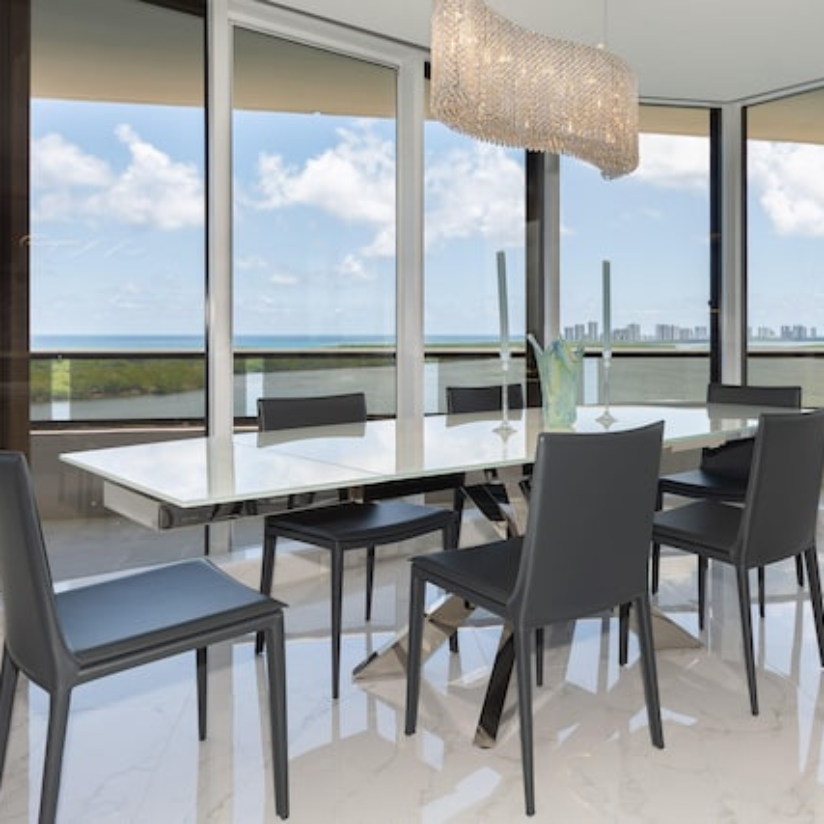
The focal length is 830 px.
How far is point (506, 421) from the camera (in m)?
2.885
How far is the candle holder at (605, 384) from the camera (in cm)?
319.1
